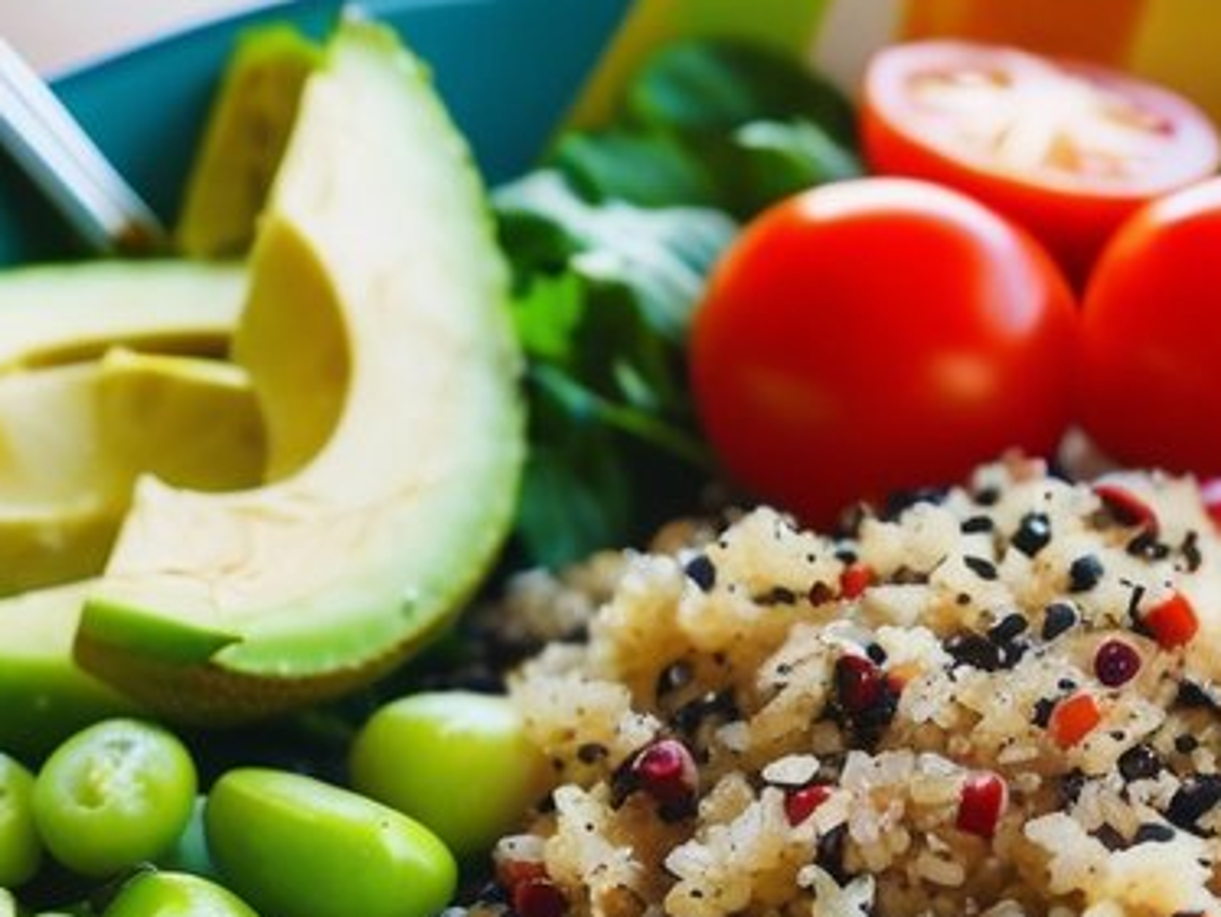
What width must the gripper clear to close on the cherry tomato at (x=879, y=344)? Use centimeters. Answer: Roughly 3.1 cm.
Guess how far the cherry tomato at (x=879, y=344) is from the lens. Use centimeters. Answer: It's roughly 49.8 cm from the lens.
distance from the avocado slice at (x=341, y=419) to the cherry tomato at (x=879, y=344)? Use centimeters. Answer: Roughly 4.4 cm in a straight line.
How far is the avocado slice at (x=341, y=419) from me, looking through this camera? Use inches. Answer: 19.3 in from the camera.
